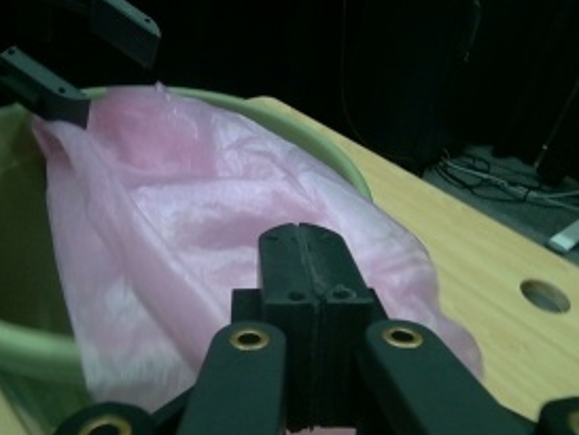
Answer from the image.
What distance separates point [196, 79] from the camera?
roughly 158 cm
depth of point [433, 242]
roughly 54 cm
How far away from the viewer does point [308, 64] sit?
roughly 169 cm
